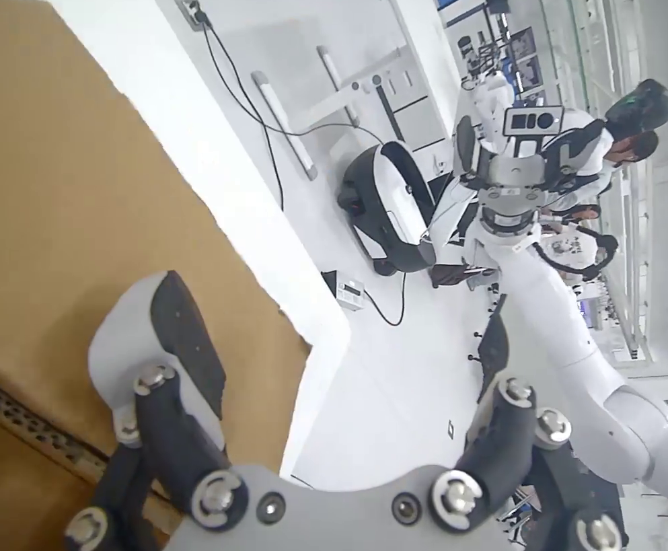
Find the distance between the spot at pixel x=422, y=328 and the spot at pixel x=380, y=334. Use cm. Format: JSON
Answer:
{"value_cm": 64.0}
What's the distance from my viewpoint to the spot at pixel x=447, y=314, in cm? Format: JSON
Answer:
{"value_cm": 288.7}
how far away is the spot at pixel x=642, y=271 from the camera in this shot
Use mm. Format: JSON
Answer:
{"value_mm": 5074}
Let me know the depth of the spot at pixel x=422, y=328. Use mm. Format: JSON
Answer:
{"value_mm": 2353}
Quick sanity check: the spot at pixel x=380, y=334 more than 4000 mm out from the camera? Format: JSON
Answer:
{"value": false}
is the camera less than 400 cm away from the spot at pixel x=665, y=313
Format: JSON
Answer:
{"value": false}
